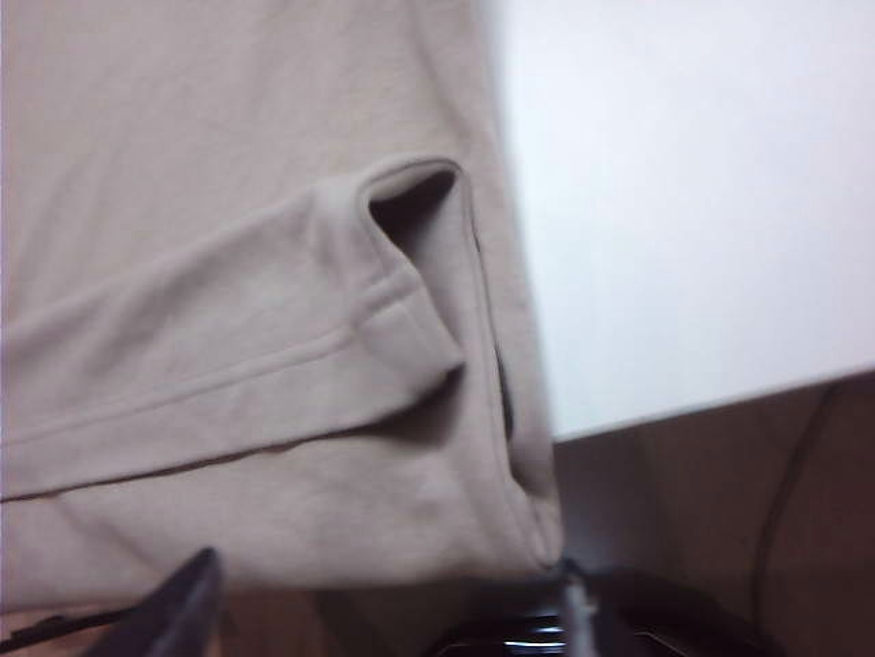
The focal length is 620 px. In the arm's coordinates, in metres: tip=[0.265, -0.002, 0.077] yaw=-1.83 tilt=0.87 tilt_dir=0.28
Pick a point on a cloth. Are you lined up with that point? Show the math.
Cloth: at (293, 386)
Spot straight below the gripper: (491, 538)
Offset right in the picture ≈ -0.066 m
Offset up in the picture ≈ 0.031 m
Picture right, in the arm's axes = (cos(yaw), sin(yaw)) = (cos(-1.83), sin(-1.83)) = (-0.256, -0.967)
Picture up, in the arm's axes = (-sin(yaw), cos(yaw)) = (0.967, -0.256)
Move = offset right · picture right + offset up · picture up = -0.066 · (-0.256, -0.967) + 0.031 · (0.967, -0.256) = (0.047, 0.056) m
New position = tip + move = (0.265, -0.002) + (0.047, 0.056) = (0.312, 0.054) m
Distance to move = √(0.047² + 0.056²) = 0.073 m
Lined up (within 0.02 m)? 0.073 ≥ 0.02, so no
